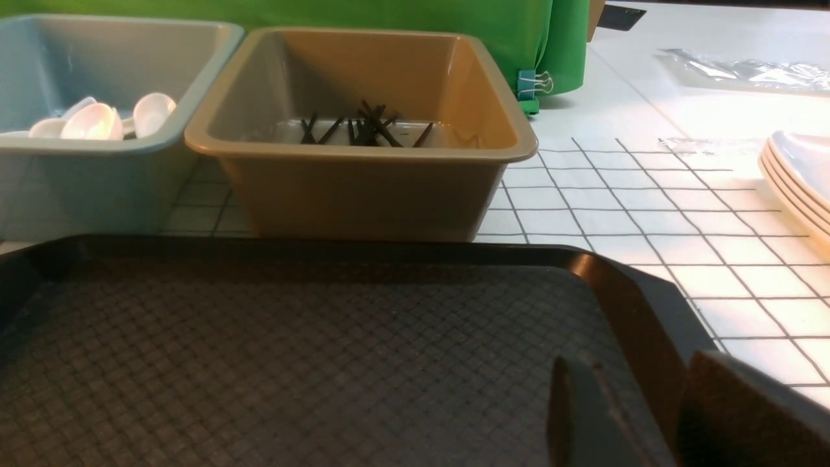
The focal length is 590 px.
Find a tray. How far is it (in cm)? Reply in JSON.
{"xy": [203, 351], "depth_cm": 34.0}
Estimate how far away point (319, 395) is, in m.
0.318
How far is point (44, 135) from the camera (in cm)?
49.5
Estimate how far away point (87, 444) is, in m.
0.285
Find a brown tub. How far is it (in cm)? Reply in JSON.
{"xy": [332, 190], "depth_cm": 39.9}
